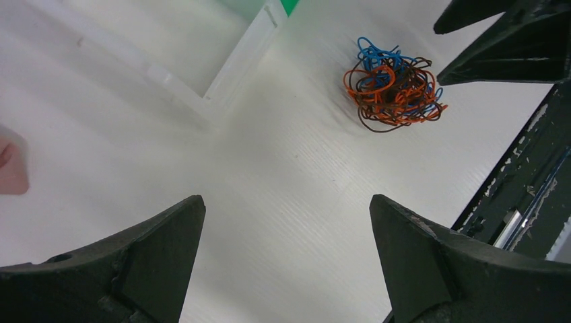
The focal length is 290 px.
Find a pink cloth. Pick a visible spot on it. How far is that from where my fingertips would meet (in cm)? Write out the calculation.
Where the fingertips would meet: pixel (286, 198), depth ~ 14.9 cm
Pink cloth: pixel (15, 185), depth ~ 23.3 cm
Forward = object depth - fingertip depth = 23.3 - 14.9 = 8.4 cm
Right of the fingertips ~ -22.0 cm
Down from the fingertips ~ 0.0 cm
Distance = sqrt(forward**2 + right**2 + down**2) = sqrt(8.4**2 + (-22.0)**2 + 0.0**2) = 23.5 cm
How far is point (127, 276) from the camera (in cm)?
7.8
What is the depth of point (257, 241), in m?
0.28
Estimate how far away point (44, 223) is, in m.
0.24
